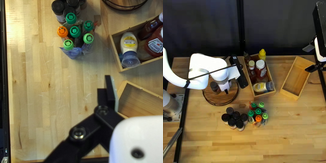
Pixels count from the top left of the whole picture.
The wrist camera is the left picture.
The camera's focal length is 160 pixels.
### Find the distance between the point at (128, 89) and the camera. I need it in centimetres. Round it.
62

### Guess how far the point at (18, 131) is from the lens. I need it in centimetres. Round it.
65

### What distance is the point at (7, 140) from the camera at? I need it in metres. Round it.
0.65

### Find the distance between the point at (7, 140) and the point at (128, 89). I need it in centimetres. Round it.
52

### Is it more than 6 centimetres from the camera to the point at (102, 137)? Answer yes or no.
yes

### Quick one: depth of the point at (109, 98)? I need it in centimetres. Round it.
11

